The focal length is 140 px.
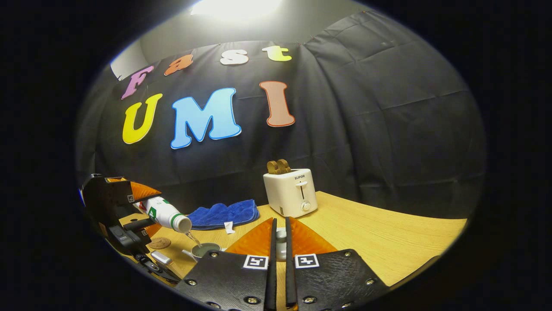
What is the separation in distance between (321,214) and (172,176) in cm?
67.6

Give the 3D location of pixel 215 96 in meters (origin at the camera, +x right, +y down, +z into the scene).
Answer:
(-0.340, -0.392, 0.647)

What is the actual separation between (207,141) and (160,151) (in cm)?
28.0

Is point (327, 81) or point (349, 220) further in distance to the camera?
point (327, 81)

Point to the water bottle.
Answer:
[166,214]

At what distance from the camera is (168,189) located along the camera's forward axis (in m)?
0.52

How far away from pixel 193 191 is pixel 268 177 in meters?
0.38

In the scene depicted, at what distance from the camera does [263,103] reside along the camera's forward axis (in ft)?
2.35

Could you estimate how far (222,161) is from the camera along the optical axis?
61.9 centimetres

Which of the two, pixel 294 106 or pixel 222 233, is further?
pixel 294 106

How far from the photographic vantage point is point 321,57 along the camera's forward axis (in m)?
0.71

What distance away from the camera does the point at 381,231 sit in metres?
0.19

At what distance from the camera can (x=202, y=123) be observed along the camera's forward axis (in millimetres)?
606

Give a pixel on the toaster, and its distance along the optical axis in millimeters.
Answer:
(291, 192), 409 millimeters

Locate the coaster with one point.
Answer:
[159,243]

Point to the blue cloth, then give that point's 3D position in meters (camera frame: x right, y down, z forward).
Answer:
(224, 214), at (-0.190, 0.228, 0.443)

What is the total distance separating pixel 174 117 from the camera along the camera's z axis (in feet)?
1.85

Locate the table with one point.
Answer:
[388, 237]

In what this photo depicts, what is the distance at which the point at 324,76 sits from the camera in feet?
2.39

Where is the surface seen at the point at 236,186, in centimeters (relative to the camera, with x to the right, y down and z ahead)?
(-18.9, 14.9, 62.7)

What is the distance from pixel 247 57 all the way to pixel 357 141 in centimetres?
100.9

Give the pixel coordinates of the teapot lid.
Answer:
(280, 244)
